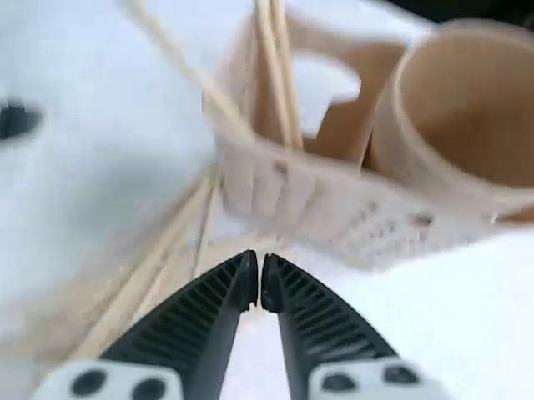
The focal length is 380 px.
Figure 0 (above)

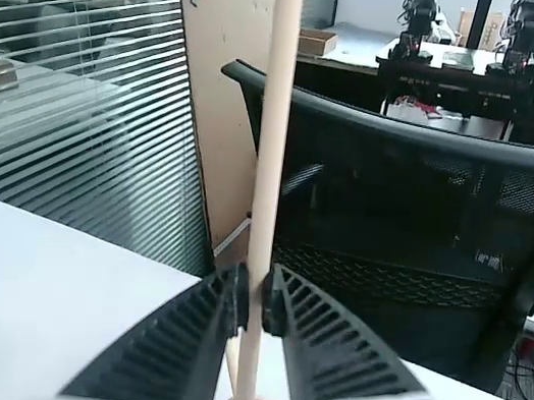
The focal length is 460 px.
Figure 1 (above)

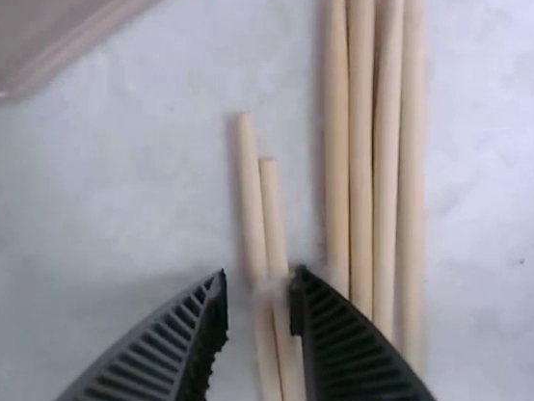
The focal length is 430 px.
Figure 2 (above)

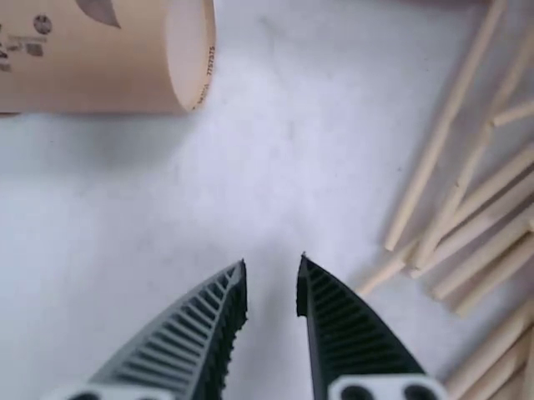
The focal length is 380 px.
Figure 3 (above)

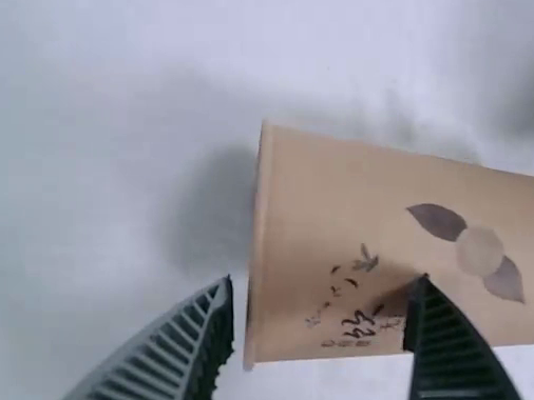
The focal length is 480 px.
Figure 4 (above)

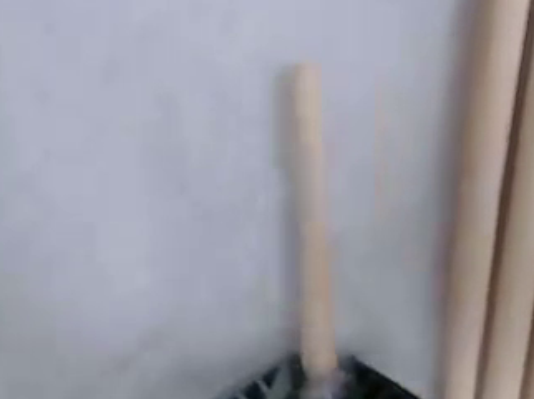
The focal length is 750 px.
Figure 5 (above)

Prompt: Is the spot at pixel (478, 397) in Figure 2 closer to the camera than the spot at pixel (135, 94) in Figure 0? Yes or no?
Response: yes

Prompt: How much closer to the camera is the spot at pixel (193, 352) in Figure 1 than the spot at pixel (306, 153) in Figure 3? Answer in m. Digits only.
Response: 0.063

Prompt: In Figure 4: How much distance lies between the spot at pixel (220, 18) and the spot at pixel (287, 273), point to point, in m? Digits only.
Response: 0.086

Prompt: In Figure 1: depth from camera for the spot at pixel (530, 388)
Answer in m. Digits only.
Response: 1.319

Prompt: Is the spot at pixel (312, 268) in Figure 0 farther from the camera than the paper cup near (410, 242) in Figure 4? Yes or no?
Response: yes

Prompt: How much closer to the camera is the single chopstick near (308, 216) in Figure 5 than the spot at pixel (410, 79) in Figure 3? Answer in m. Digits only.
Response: 0.028

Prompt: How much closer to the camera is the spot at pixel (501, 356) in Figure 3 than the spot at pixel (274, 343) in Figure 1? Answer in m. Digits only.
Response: 0.334

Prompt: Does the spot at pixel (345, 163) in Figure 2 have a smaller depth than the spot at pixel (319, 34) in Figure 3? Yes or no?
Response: yes

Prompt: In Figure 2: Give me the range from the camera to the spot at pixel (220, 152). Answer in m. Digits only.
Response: 0.128

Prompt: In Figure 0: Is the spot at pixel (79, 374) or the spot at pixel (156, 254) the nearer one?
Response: spot at pixel (79, 374)

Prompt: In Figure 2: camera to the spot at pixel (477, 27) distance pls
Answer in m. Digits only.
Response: 0.121

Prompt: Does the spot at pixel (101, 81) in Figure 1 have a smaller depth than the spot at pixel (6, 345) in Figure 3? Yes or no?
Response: no

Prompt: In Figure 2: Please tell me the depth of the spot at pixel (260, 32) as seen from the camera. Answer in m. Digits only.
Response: 0.120

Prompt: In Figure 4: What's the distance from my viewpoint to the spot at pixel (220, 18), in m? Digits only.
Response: 0.154

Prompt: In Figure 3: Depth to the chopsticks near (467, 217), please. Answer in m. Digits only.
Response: 0.139

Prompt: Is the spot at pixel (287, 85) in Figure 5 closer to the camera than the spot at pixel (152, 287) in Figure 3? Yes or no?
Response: yes

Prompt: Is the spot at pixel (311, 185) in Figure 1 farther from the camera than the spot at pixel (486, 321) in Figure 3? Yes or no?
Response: yes

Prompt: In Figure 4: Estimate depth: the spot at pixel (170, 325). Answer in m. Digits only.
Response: 0.107

